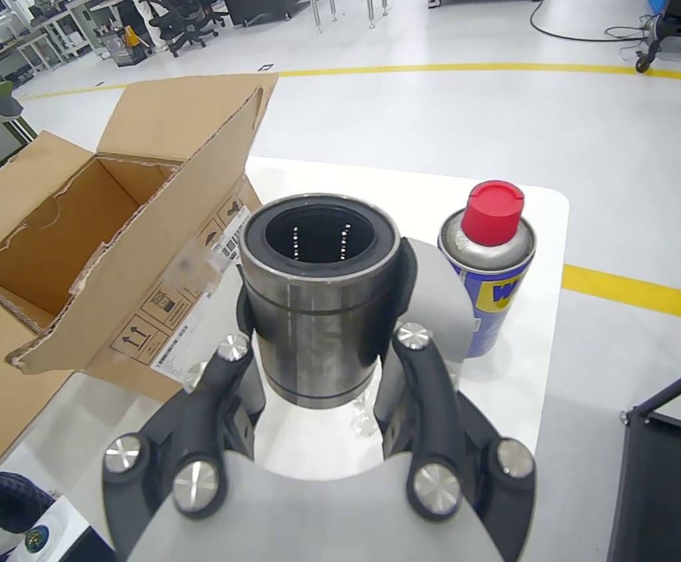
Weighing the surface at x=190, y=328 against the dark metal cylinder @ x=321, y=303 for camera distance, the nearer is the dark metal cylinder @ x=321, y=303.
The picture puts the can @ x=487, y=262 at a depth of 21.2 centimetres.
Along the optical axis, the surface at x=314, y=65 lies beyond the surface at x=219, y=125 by 226.8 centimetres.
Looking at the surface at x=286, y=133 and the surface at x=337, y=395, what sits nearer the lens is the surface at x=337, y=395.
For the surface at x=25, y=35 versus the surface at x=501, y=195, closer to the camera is the surface at x=501, y=195.
